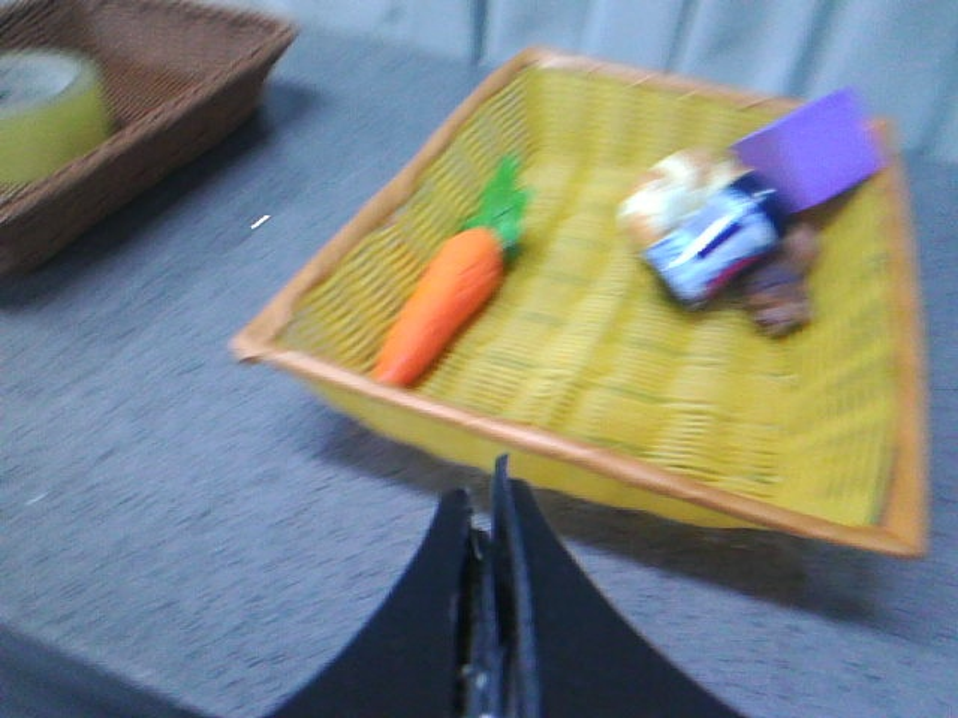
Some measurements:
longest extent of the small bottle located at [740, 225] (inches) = 3
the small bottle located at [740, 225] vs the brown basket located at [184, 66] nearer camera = small bottle
